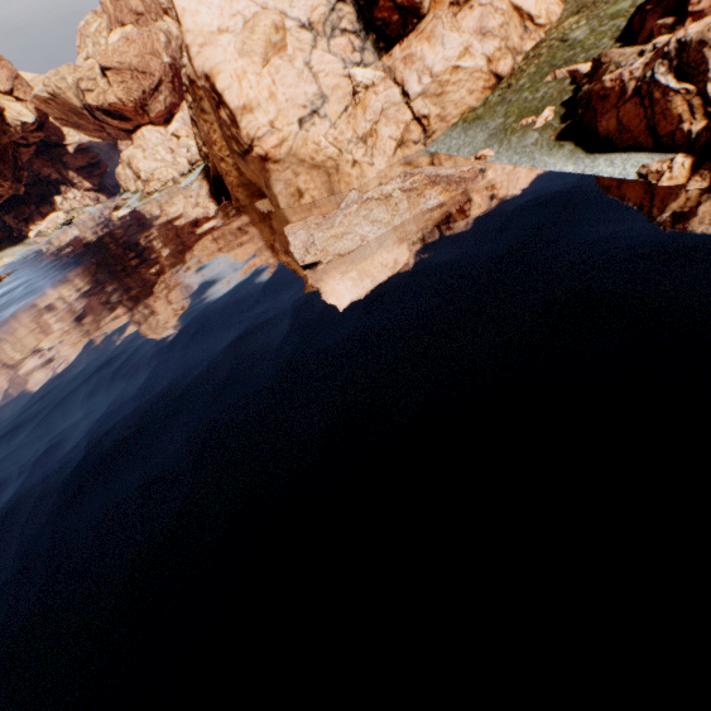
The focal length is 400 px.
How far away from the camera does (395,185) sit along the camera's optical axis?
936 inches

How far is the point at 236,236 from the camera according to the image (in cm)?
3590

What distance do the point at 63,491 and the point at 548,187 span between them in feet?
85.1

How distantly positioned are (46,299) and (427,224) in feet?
149

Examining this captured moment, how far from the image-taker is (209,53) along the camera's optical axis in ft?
113

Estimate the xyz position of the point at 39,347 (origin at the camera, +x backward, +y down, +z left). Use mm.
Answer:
(-33289, -726, 24938)

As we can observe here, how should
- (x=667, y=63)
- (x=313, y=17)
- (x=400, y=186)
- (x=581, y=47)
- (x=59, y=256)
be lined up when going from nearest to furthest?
(x=667, y=63)
(x=400, y=186)
(x=581, y=47)
(x=313, y=17)
(x=59, y=256)

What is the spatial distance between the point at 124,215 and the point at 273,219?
5788 centimetres

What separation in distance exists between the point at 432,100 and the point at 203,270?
921 inches

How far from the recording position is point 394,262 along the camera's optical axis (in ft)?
67.5

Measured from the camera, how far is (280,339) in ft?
63.3

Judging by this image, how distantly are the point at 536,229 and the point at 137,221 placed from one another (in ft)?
218

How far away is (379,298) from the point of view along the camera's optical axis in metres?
18.5

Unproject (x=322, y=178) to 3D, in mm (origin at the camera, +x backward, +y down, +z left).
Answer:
(-33774, -15032, 2694)

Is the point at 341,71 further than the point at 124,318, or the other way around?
the point at 341,71

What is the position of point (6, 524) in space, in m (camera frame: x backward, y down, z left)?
(-16.89, 6.62, 13.71)

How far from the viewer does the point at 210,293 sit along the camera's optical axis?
2767 cm

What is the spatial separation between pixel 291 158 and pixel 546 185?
22.0 m

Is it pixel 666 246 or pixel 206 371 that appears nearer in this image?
pixel 666 246

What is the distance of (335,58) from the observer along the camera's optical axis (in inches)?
1525

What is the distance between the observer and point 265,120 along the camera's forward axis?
116 ft

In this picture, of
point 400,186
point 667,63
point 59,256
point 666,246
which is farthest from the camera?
point 59,256

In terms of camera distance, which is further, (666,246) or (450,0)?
(450,0)
